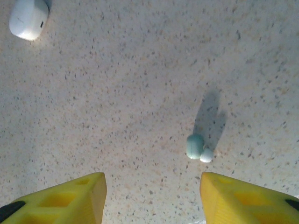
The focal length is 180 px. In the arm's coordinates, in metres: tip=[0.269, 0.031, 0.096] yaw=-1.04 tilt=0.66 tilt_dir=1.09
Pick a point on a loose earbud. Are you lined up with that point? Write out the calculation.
Loose earbud: pixel (196, 148)
Going straight down, the gripper lands at: (187, 157)
Gap right in the picture ≈ 0.011 m
Gap up in the picture ≈ 0.010 m
Picture right, in the arm's axes = (cos(yaw), sin(yaw)) = (cos(-1.04), sin(-1.04)) = (0.506, -0.862)
Picture up, in the arm's axes = (-sin(yaw), cos(yaw)) = (0.862, 0.506)
Move = gap right * picture right + gap up * picture up = 0.011 * (0.506, -0.862) + 0.010 * (0.862, 0.506) = (0.014, -0.004) m
New position = tip + move = (0.269, 0.031) + (0.014, -0.004) = (0.283, 0.027) m
Length of the move = sqrt(0.014^2 + (-0.004)^2) = 0.015 m
Lined up (within 0.02 m)? 0.015 < 0.02, so yes
